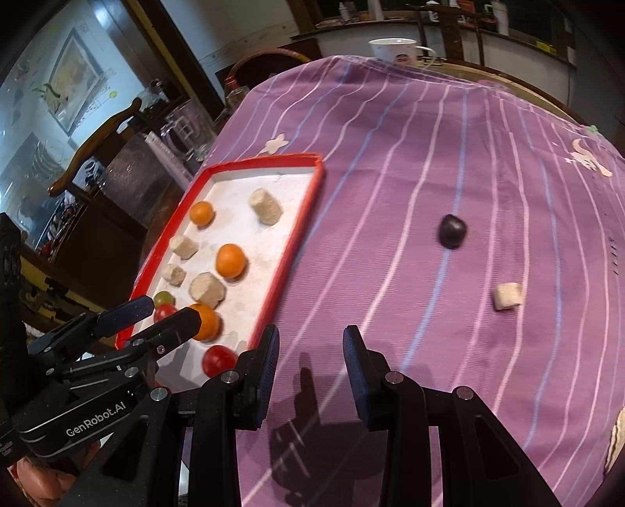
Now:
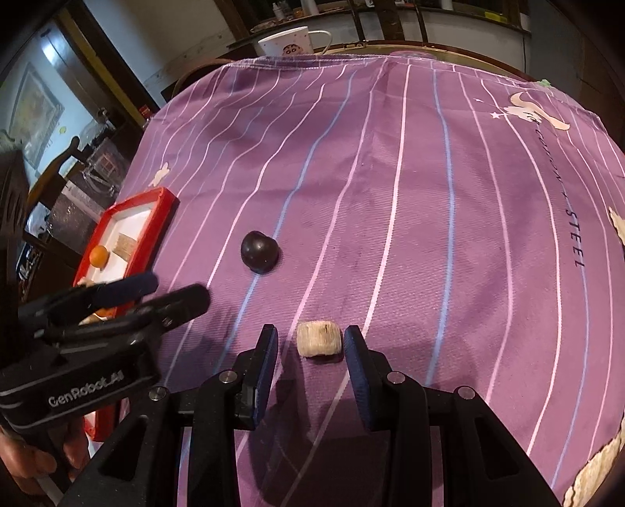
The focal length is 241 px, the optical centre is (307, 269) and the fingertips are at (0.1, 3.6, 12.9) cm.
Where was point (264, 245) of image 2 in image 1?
[460, 226]
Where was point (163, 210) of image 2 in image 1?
[320, 176]
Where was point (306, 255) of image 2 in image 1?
[481, 241]
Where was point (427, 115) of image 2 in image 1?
[527, 151]
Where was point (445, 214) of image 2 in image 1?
[551, 228]
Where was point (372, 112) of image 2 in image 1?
[495, 140]
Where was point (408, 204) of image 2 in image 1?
[532, 218]
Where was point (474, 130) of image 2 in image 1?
[556, 170]
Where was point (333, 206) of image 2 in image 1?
[491, 208]
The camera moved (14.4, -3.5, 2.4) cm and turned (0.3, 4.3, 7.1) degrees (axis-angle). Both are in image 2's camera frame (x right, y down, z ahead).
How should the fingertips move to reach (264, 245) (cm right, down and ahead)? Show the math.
In image 1: (460, 226)
Lens distortion: too large to triangulate
Depth ≈ 15.9 cm
Right of the camera = (x - centre x) × depth / focal length = (264 - 307) × 15.9 / 241 = -2.8 cm
Down from the camera = (y - centre y) × depth / focal length = (245 - 269) × 15.9 / 241 = -1.6 cm
Offset = (right, down, depth) - fingertips = (-2.8, -1.6, 15.9) - (0.1, 3.6, 12.9) = (-2.9, -5.2, 3.0) cm
Is that point where the fingertips would close? no
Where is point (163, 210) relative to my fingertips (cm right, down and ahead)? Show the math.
In image 1: (320, 176)
Lens distortion: too large to triangulate
Depth ≈ 22.7 cm
Right of the camera ≈ -16.1 cm
Down from the camera ≈ -6.6 cm
Offset = (right, down, depth) - fingertips = (-16.1, -6.6, 22.7) - (0.1, 3.6, 12.9) = (-16.2, -10.2, 9.8) cm
Is that point where the fingertips would close? no
